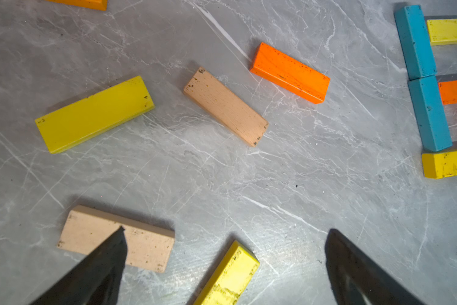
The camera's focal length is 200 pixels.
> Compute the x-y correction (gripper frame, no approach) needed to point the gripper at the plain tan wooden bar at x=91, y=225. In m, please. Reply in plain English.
The sideways and vertical offset from the gripper's axis to the plain tan wooden bar at x=91, y=225 is 0.113 m left and 0.058 m down.
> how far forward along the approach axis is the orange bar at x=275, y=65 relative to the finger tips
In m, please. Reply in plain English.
Only counting the approach direction, the orange bar at x=275, y=65 is forward of the fingertip plane by 0.159 m.
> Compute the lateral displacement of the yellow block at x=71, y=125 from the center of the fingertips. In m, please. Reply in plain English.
The arm's lateral step to align the jaws with the yellow block at x=71, y=125 is 0.131 m left.
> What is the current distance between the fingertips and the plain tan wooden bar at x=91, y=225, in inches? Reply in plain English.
Straight-line range from the fingertips to the plain tan wooden bar at x=91, y=225: 5.4 in.
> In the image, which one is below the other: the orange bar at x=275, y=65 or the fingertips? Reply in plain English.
In the image, the fingertips are below the orange bar at x=275, y=65.
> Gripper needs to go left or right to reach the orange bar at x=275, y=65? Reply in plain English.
With the gripper as reference, the orange bar at x=275, y=65 sits to the right.
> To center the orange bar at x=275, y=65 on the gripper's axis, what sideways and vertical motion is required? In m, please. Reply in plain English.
In gripper coordinates, pointing the fingers straight at the orange bar at x=275, y=65 calls for a shift of 0.051 m right and 0.042 m up.
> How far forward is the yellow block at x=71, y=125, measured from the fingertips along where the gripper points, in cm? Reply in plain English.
The gripper's remaining advance to be level with the yellow block at x=71, y=125 is 9.0 cm.
